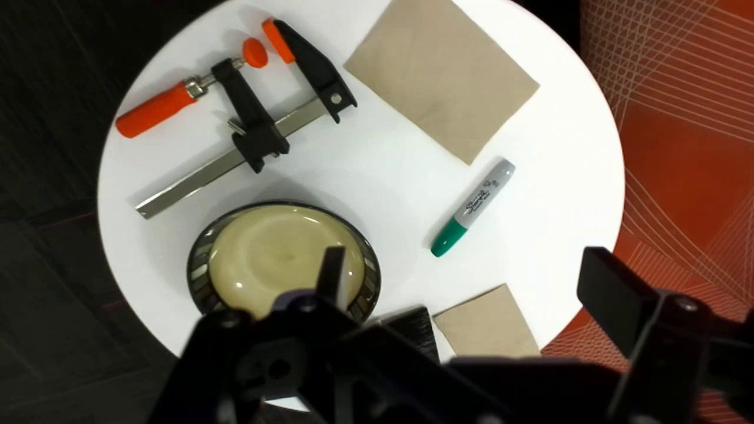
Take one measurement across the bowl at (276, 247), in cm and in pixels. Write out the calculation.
True size ≈ 19.0 cm
Edge pixels: (189, 256), (377, 263)
Size in the image = √((377 - 189)² + (263 - 256)²) = 188 px
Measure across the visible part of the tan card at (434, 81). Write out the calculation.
True size ≈ 10.6 cm
Edge pixels: (406, 117), (479, 27)
Size in the image = √((479 - 406)² + (117 - 27)²) = 116 px
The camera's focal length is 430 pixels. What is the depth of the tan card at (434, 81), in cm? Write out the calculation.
Depth = focal length · true size / size in the image = 430 · 10.6 / 116 = 39.3 cm
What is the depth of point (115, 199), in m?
0.46
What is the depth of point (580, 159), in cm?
47.5
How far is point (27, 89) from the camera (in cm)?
110.9
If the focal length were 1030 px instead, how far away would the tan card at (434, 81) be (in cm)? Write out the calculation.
Depth = focal length · true size / size in the image = 1030 · 10.6 / 116 = 94.1 cm
